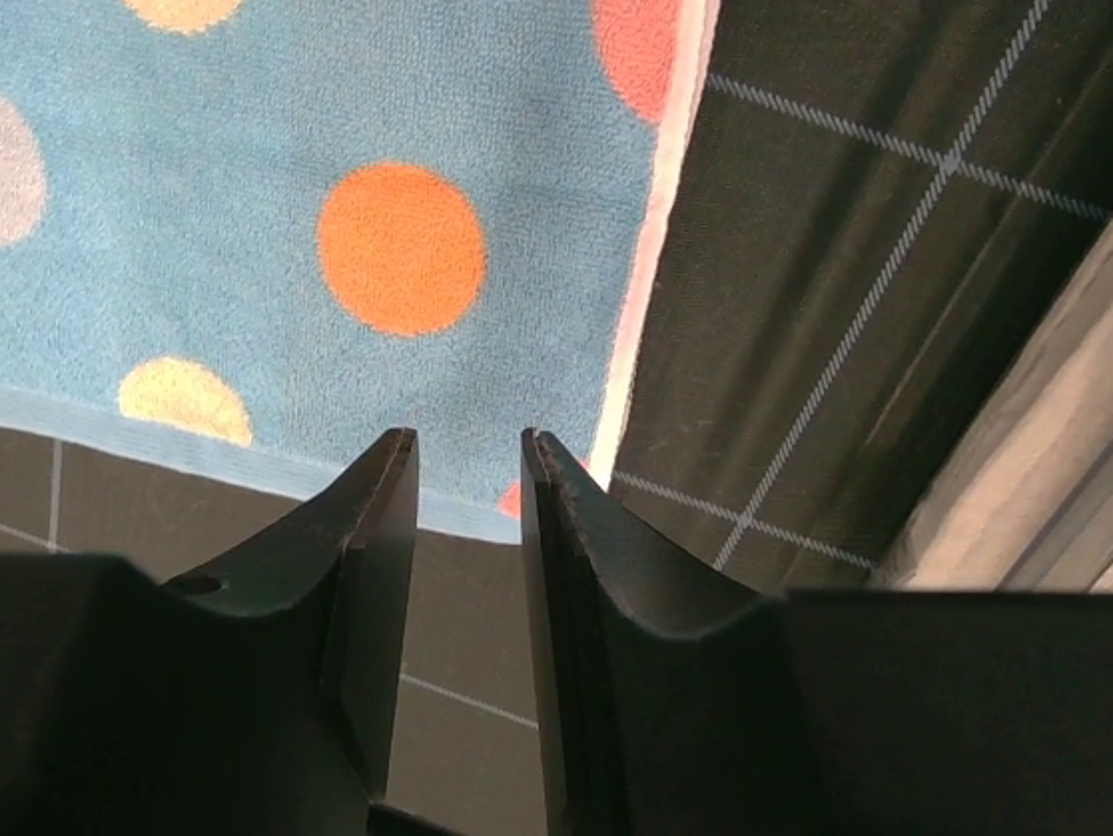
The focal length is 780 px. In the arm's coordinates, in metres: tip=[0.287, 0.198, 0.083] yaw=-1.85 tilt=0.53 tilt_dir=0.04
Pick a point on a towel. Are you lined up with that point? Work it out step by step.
Towel: at (240, 176)
Where the gripper would land: (517, 327)
Gap right in the picture ≈ -0.077 m
Gap up in the picture ≈ 0.039 m
Picture right, in the arm's axes = (cos(yaw), sin(yaw)) = (cos(-1.85), sin(-1.85)) = (-0.276, -0.961)
Picture up, in the arm's axes = (-sin(yaw), cos(yaw)) = (0.961, -0.276)
Move = gap right × picture right + gap up × picture up = -0.077 × (-0.276, -0.961) + 0.039 × (0.961, -0.276) = (0.059, 0.063) m
New position = tip + move = (0.287, 0.198) + (0.059, 0.063) = (0.346, 0.261) m
Length of the move = √(0.059² + 0.063²) = 0.086 m
Lined up (within 0.02 m)? 0.086 ≥ 0.02, so no
